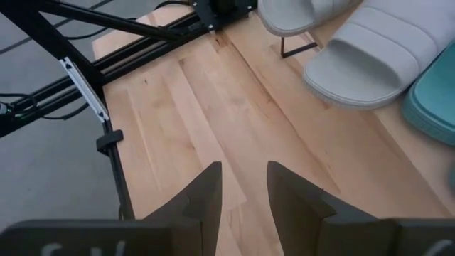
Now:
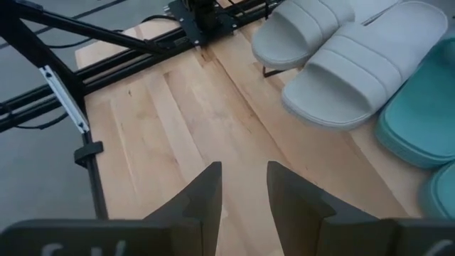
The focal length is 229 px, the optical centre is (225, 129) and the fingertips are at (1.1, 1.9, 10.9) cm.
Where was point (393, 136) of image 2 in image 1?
[423, 113]
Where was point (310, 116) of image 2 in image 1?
[334, 96]
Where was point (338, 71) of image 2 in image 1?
[364, 46]
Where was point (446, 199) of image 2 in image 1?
out of view
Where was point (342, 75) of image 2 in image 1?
[369, 50]
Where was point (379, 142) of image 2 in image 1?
[407, 120]
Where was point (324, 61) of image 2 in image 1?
[349, 36]
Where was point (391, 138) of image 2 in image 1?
[421, 115]
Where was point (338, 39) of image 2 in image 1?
[364, 11]
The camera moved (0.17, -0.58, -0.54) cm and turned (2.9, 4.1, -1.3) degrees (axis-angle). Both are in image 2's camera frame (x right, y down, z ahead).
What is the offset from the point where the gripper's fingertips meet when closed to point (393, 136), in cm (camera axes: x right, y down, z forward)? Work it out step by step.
Same point in image 1: (423, 113)
Lens distortion: small
Corrected for the turn = (423, 113) rotated by (-2.9, -4.1, 1.3) degrees = (396, 129)
Shift in y = 129 − 136 = -7 px, too small to triangulate
Estimated depth ≈ 23.2 cm
Right of the camera ≈ 17.3 cm
Down from the camera ≈ 0.8 cm
Offset = (right, down, depth) − fingertips = (17.3, 0.8, 23.2) − (1.1, 1.9, 10.9) = (16.2, -1.1, 12.3) cm
Between the fingers? no
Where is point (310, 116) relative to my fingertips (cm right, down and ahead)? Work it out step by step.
Same point in image 1: (334, 96)
Lens distortion: small
Corrected for the turn = (334, 96) rotated by (-2.9, -4.1, 1.3) degrees = (315, 111)
Shift in x = 315 − 310 = 5 px, too small to triangulate
Estimated depth ≈ 25.9 cm
Right of the camera = (x − centre x) × depth / focal length = (310 − 225) × 25.9 / 229 = 9.6 cm
Down from the camera = (y − centre y) × depth / focal length = (116 − 129) × 25.9 / 229 = -1.5 cm
Offset = (right, down, depth) − fingertips = (9.6, -1.5, 25.9) − (1.1, 1.9, 10.9) = (8.5, -3.4, 15.0) cm
Between the fingers? no
